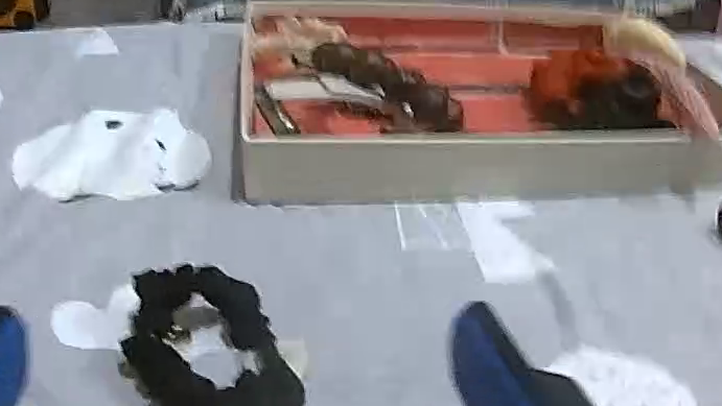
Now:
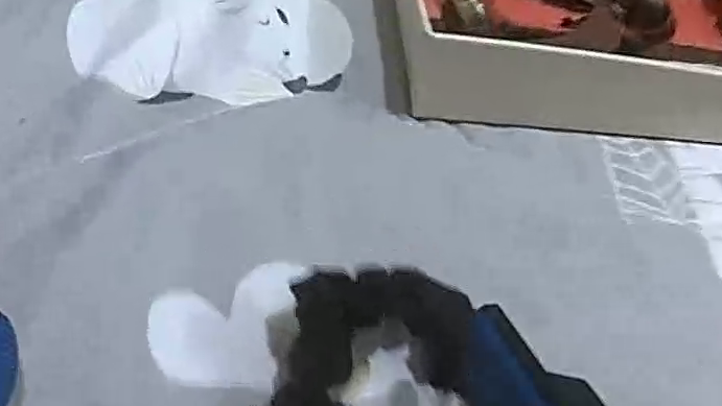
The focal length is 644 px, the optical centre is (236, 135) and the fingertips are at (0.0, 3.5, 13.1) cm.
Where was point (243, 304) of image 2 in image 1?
[115, 305]
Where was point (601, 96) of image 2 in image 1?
[385, 170]
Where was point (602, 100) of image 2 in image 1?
[387, 174]
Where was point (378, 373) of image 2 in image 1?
[200, 340]
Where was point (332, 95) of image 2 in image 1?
[191, 192]
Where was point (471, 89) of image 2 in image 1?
[283, 176]
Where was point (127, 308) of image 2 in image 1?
[39, 309]
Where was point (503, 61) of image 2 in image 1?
[297, 151]
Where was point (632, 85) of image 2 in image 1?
[408, 159]
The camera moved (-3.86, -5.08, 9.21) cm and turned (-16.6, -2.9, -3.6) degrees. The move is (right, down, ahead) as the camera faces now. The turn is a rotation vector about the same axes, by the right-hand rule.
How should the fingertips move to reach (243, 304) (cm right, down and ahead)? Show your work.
Same point in image 1: (115, 305)
Lens distortion: small
With the camera's turn undone = (115, 305) rotated by (16.6, 2.9, 3.6) degrees = (148, 108)
Disparity in y = 108 - 304 = -196 px
Pixels from centre = 108 - 135 = -27 px
Depth = (focal length * move down - pixels from centre * move ahead) / disparity = (644 * (-5.08) - (-27) * 9.21) / (-196) = (-3271.52 - (-248.67)) / (-196) = -3022.85 / (-196) = 15.4 cm
Right of the camera = (x - centre x) * depth / focal length = (243 - 236) * 15.4 / 644 = 0.2 cm
Down from the camera = (y - centre y) * depth / focal length = (304 - 135) * 15.4 / 644 = 4.0 cm
Offset = (right, down, depth) - fingertips = (0.2, 4.0, 15.4) - (0.0, 3.5, 13.1) = (0.2, 0.5, 2.3) cm
Would closing now pinch that exact spot? no
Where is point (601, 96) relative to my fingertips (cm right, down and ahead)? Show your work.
Same point in image 1: (385, 170)
Lens distortion: too large to triangulate
Estimated depth ≈ 19.6 cm
Right of the camera ≈ 12.6 cm
Down from the camera ≈ -1.3 cm
Offset = (right, down, depth) - fingertips = (12.6, -1.3, 19.6) - (0.0, 3.5, 13.1) = (12.6, -4.8, 6.5) cm
Would closing now pinch that exact spot? no
